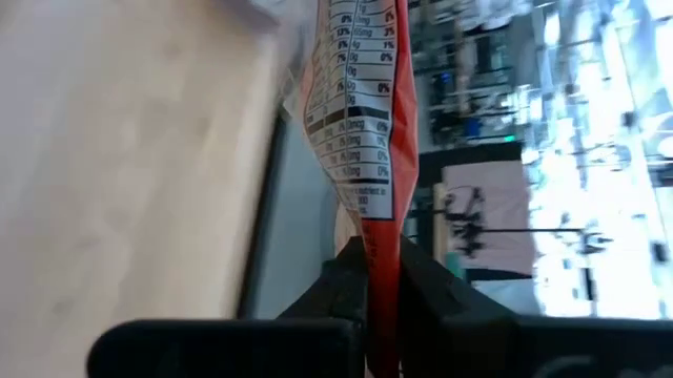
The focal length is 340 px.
(1) camera to point (615, 192) distance pls
In feet, please. No need to be exact.
Solution: 12 feet.
(2) how far away is point (450, 109) from the camera in this shot
In feet, please. No need to be exact.
Solution: 17 feet.
(3) Range to point (597, 206) in feet? No need to be exact.
Solution: 12 feet.
(4) Is point (230, 92) at less than 0.7 feet from the camera? Write 1 for yes and 0 for no.
Solution: 0
(5) How far is point (611, 18) from where the picture was taken in feet? No need to be exact.
Solution: 13 feet.
(6) Which has more distance from the camera: point (272, 177) or point (396, 105)?
Solution: Point (272, 177).
(7) Kindly provide the distance between point (615, 192) and point (396, 105). In feet, please. No need to be exact.
Solution: 15 feet.
(8) Can you measure point (597, 206) to point (611, 18) in feet? No need to be exact.
Solution: 7 feet.
